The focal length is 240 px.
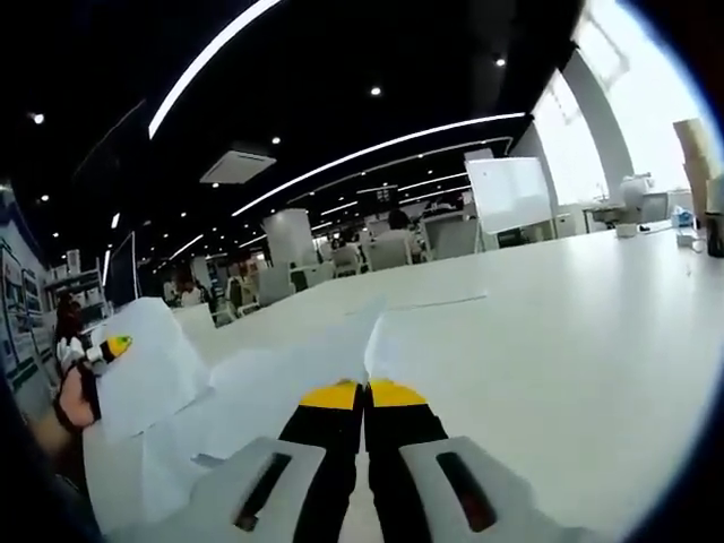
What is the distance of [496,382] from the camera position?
16.9 cm

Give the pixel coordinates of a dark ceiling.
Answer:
[339, 68]

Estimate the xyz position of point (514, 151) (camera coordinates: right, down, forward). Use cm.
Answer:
(379.7, -310.9, 447.7)

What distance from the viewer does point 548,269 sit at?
0.421 metres

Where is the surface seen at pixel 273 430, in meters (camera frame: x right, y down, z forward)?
(-0.080, 0.139, 0.169)

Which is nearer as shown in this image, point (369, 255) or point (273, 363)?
point (273, 363)

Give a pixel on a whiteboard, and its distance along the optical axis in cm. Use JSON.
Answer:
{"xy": [509, 192], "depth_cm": 163.1}

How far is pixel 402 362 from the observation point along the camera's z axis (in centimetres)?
25.6

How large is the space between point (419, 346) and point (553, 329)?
0.569ft

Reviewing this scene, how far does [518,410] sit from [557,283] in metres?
0.326

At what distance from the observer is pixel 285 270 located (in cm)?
254.7

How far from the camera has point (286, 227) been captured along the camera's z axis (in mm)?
5095

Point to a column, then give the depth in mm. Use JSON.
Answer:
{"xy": [287, 235], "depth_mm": 5108}

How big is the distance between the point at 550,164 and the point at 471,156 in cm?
228.2

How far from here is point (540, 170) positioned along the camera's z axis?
1.630 m

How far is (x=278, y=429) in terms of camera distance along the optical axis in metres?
0.171

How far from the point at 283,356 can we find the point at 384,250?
6.955 feet

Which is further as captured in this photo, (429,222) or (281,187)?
(281,187)

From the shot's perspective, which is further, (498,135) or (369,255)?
(498,135)

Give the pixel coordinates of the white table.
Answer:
(566, 327)

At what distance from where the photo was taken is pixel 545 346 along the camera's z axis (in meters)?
0.186
